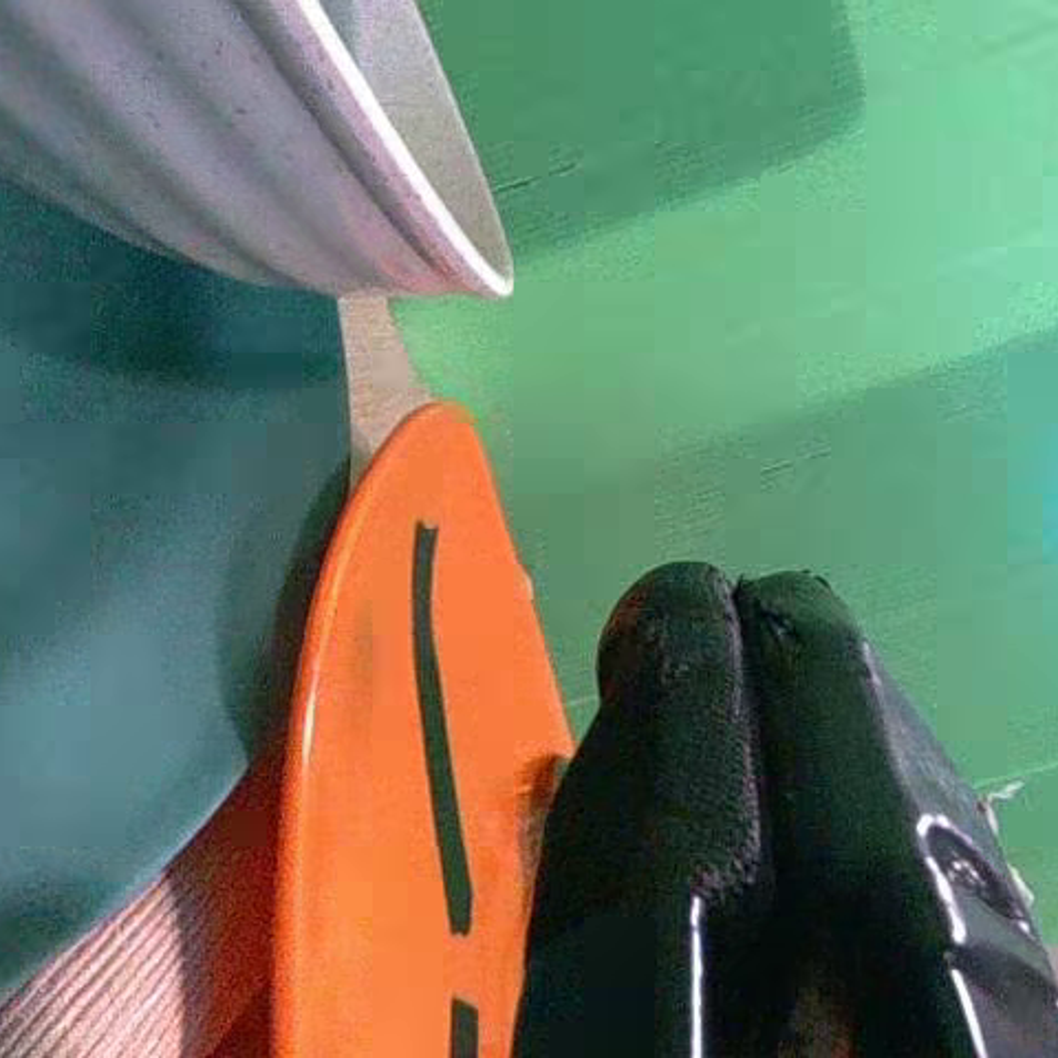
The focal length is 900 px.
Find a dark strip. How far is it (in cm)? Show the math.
Pixel: (426, 662)
Endpoints: (419, 525), (458, 933)
Size in the image = sqrt((458 - 419)^2 + (933 - 525)^2) = 410 px
True size: about 10.0 cm
Distance = focal length * true size / size in the image = 900 * 10.0 / 410 = 22.0 cm
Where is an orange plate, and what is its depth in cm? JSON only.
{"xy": [426, 739], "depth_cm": 21.4}
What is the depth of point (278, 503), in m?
0.16
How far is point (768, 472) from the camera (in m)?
0.33
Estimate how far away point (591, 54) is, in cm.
28.5
